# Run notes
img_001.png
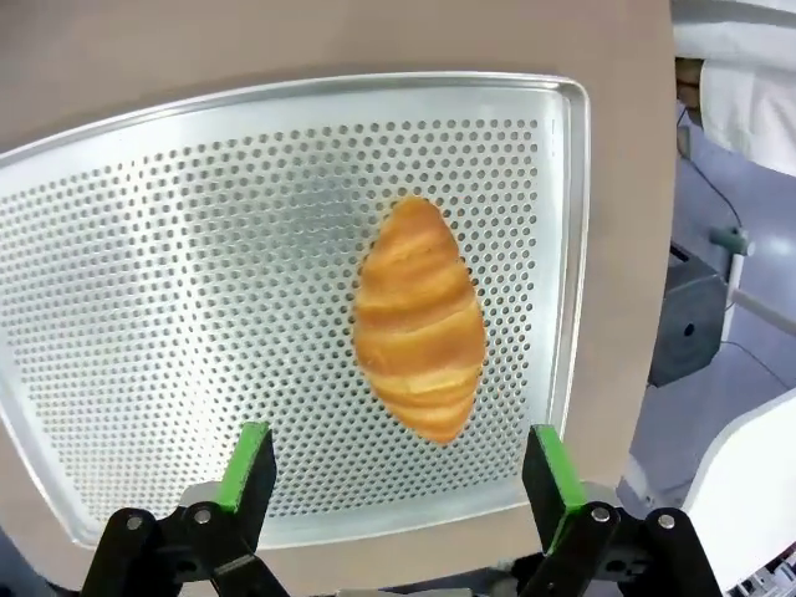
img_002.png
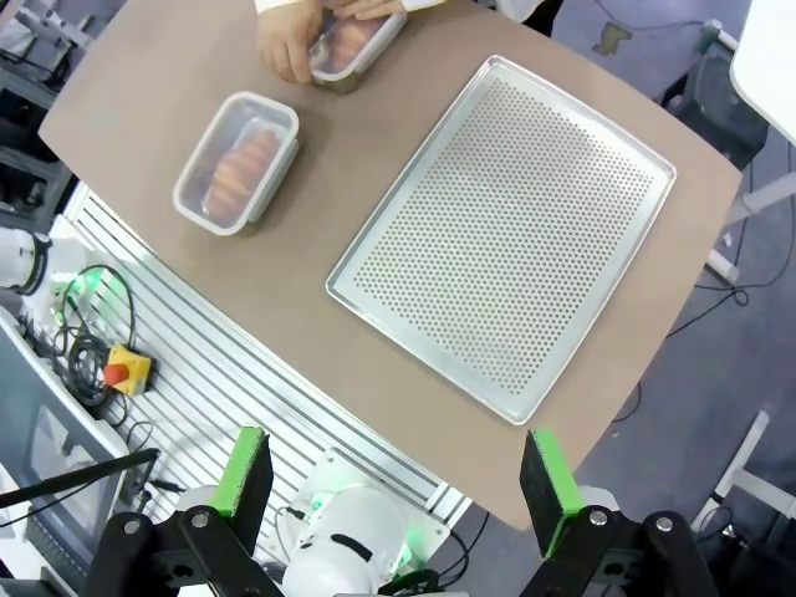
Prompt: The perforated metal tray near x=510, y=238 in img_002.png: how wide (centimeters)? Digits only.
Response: 31.1

